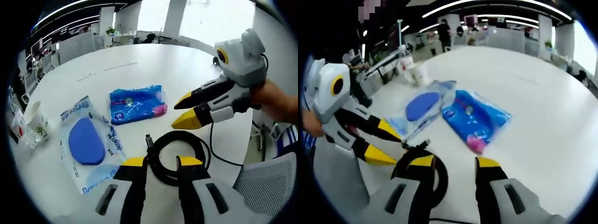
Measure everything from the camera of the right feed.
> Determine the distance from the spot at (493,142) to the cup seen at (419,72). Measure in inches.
roughly 12.4 in
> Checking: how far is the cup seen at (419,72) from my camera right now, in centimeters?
roughly 31.4 cm
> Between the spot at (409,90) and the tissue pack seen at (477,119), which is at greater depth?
the spot at (409,90)
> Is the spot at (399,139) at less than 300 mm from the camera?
yes
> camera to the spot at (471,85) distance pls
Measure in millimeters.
roughly 297 mm
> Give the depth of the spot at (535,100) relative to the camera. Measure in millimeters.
roughly 207 mm
